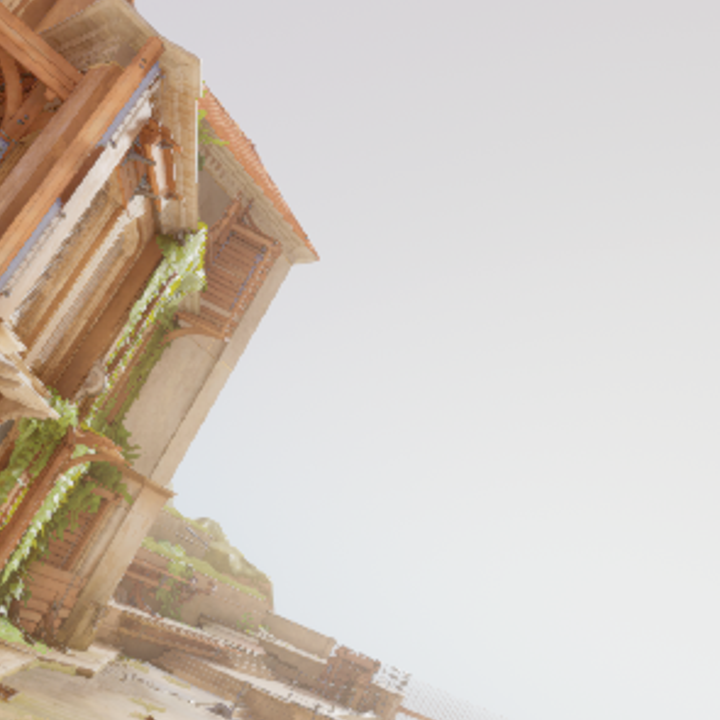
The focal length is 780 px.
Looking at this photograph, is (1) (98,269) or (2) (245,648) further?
(2) (245,648)

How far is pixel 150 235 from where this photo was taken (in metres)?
16.6

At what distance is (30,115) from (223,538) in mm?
34724

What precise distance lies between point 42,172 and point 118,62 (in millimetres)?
1937

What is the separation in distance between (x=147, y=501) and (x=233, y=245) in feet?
24.3

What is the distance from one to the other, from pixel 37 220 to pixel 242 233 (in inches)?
501

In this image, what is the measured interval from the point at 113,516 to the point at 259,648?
1339cm

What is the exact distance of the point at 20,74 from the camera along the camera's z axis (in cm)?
1229

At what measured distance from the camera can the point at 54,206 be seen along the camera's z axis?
10.4 meters

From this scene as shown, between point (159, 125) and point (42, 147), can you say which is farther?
point (159, 125)

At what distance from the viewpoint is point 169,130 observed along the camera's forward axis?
12.6 meters

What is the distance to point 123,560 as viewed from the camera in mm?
22024

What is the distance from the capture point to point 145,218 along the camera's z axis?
15.7m

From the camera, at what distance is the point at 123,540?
21901 mm

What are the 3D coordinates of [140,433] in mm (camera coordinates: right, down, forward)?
(-5607, 2034, 22081)

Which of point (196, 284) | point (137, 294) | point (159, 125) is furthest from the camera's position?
point (196, 284)

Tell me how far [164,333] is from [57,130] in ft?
35.0

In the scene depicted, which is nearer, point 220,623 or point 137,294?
point 137,294

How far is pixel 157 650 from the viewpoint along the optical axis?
26693mm

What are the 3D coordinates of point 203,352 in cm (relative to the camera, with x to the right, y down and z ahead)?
(-419, -13, 2332)

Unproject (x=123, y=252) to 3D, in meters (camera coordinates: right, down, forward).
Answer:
(-4.37, -2.01, 16.22)

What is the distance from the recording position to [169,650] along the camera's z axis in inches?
1059

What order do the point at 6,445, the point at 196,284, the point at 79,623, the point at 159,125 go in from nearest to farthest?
the point at 159,125 → the point at 6,445 → the point at 196,284 → the point at 79,623
